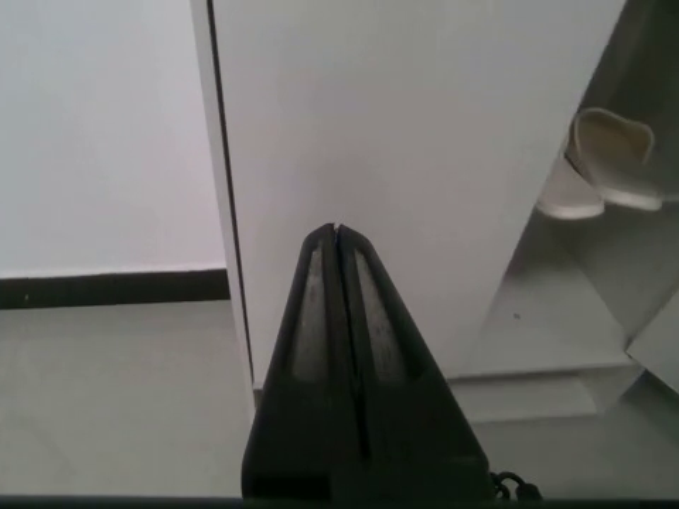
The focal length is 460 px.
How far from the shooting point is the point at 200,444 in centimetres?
70.3

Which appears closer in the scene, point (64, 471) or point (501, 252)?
point (501, 252)

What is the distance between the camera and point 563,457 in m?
0.74

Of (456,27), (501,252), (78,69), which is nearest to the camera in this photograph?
(456,27)

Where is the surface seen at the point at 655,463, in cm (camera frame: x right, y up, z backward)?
(48.1, -31.9, -74.7)

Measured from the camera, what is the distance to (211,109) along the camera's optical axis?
32.5 cm

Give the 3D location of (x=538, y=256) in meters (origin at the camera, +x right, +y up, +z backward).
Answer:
(0.334, -0.004, -0.819)

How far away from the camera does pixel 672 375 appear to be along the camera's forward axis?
642 mm

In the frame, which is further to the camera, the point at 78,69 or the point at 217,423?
the point at 217,423

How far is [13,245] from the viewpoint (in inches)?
29.70

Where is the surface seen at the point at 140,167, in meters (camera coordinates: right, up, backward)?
(-0.305, 0.134, -0.690)

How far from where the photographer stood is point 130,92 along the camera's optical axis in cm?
61.4

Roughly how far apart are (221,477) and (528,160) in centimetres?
59.4

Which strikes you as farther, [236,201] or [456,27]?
[236,201]

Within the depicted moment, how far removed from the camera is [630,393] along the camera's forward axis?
828 mm

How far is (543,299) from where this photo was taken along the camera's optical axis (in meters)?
0.76

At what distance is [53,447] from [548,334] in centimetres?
77.3

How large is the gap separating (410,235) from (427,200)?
0.04 metres

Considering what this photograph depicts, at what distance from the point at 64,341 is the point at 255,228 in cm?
60.9

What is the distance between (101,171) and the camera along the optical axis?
68.6 centimetres

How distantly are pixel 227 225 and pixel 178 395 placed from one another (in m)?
0.48

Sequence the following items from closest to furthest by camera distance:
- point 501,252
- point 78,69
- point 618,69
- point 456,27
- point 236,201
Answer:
1. point 456,27
2. point 236,201
3. point 501,252
4. point 78,69
5. point 618,69

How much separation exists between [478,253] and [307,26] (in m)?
0.27
